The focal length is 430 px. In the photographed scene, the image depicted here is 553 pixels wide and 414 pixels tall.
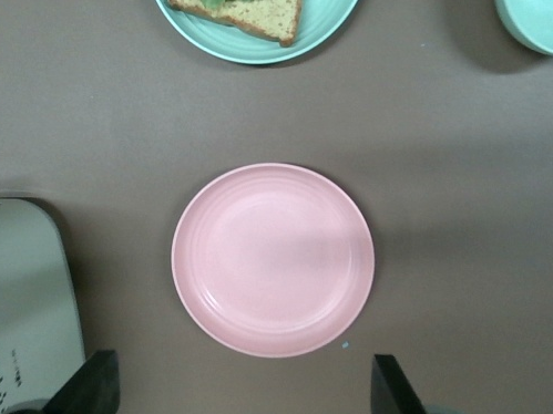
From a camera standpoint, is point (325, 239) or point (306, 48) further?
point (325, 239)

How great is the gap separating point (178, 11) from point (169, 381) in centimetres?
38.3

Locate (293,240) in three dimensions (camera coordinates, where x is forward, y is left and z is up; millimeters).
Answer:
(436, -17, -34)

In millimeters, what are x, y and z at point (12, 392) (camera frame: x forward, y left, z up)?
(336, 211, -149)

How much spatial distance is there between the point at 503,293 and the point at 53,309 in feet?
1.464

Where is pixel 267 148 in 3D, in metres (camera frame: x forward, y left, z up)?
(0.424, 0.009, 0.057)

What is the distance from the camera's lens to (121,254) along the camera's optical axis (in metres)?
0.448

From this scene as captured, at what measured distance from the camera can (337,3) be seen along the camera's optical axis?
38.6cm

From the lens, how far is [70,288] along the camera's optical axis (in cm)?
43.7

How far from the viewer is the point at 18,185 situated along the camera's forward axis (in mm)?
438

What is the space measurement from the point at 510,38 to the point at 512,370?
13.28 inches

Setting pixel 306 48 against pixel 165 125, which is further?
pixel 165 125

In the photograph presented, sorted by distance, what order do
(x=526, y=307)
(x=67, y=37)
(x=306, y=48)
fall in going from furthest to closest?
(x=526, y=307) → (x=67, y=37) → (x=306, y=48)

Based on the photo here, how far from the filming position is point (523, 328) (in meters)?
0.445

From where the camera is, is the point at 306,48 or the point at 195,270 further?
the point at 195,270

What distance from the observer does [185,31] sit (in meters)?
0.385

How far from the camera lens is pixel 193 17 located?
0.395 metres

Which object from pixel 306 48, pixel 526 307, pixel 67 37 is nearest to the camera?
pixel 306 48

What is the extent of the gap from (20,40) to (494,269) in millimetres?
521

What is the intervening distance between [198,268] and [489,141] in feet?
1.023

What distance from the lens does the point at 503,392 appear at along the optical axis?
46.0 centimetres

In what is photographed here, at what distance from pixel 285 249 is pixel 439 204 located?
160 millimetres

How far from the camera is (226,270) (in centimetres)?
44.4
